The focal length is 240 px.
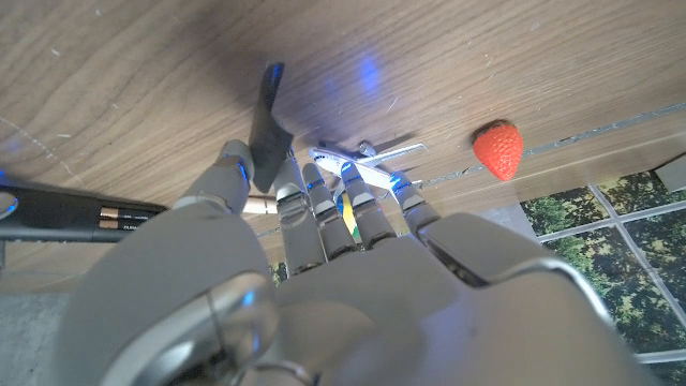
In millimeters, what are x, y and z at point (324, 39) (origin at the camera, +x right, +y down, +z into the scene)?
(-7, -81, 132)

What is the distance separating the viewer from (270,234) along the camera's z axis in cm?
43.5

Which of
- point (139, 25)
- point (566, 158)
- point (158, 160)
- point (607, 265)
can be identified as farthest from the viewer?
point (607, 265)

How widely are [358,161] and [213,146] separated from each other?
12.5 cm

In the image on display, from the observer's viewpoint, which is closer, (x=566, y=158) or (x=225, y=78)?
(x=225, y=78)

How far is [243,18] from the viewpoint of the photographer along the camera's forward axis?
11.7 cm

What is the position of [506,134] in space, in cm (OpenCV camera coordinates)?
(15.2, -5.3, 21.6)

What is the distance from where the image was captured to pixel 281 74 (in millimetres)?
146

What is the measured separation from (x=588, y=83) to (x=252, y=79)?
26.8 centimetres

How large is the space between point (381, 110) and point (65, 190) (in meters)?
0.289

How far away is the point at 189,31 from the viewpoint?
0.388 ft

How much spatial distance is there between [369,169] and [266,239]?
292 mm

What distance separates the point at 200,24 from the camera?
0.116 metres

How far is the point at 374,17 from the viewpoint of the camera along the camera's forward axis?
12.6 centimetres

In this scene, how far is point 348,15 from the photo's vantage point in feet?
0.405

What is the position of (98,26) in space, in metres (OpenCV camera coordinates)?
(-0.110, -0.073, 0.111)

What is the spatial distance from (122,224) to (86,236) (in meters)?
0.028

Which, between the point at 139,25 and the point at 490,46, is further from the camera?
the point at 490,46

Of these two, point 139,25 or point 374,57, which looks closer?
point 139,25

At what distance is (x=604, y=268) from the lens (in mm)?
429

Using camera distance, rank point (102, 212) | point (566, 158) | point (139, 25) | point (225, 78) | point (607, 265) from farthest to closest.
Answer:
1. point (607, 265)
2. point (566, 158)
3. point (102, 212)
4. point (225, 78)
5. point (139, 25)

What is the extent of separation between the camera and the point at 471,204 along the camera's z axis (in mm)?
462

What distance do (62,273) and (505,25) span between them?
0.721m
